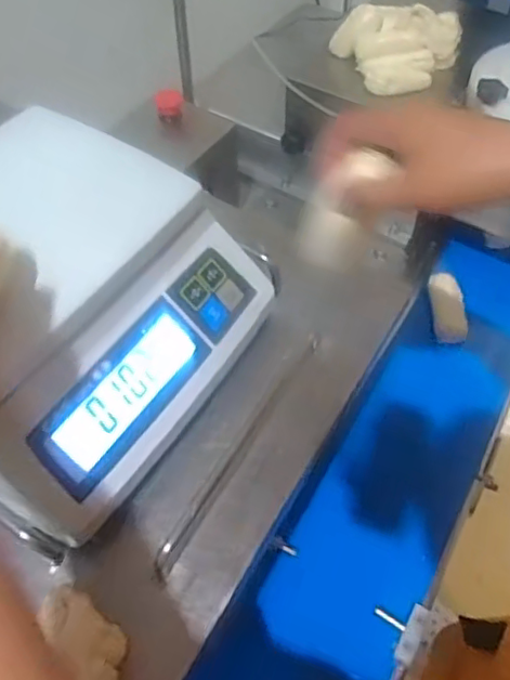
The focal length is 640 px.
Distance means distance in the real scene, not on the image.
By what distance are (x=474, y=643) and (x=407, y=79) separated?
0.66 metres

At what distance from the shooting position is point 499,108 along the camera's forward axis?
2.552 ft

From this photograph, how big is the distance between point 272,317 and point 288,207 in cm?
45.9

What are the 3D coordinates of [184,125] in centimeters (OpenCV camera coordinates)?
(-9.5, -29.4, 83.8)

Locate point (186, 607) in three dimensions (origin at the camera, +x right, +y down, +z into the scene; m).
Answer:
(-0.043, 0.176, 0.477)

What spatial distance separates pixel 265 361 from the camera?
567 millimetres

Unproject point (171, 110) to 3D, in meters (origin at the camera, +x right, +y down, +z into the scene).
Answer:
(-0.112, -0.309, 0.825)

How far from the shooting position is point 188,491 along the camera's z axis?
498 millimetres

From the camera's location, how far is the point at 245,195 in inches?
38.91

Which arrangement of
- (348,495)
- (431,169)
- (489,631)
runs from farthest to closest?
(348,495) → (489,631) → (431,169)

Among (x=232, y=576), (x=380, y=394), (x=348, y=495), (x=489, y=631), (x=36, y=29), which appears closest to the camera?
(x=232, y=576)

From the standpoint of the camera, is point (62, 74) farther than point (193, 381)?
Yes

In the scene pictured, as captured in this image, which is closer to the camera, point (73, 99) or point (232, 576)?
point (232, 576)

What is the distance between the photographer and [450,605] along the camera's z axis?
55.15 inches

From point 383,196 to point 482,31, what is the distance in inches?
32.17

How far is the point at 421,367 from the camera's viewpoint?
2.641 ft

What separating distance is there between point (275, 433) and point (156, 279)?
15.3cm

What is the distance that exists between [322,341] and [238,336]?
75 mm

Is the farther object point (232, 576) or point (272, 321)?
point (272, 321)

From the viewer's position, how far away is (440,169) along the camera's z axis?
1.094ft

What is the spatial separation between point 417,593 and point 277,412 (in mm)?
285

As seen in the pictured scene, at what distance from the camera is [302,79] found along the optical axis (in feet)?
2.67

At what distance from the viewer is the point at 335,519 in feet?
2.29
